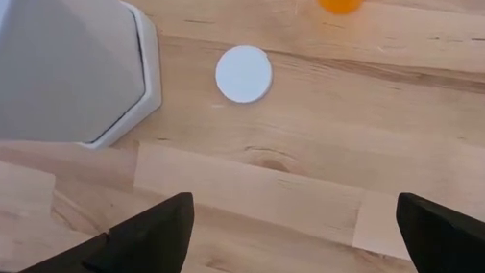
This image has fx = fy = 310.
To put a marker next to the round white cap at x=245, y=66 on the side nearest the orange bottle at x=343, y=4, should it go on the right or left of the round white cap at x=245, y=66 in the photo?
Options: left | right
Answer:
right
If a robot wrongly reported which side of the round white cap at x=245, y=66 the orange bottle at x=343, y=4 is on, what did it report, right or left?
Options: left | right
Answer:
left
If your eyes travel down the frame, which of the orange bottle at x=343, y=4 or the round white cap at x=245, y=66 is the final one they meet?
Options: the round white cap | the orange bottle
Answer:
the round white cap
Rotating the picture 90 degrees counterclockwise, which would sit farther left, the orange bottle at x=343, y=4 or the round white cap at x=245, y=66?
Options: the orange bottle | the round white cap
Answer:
the orange bottle
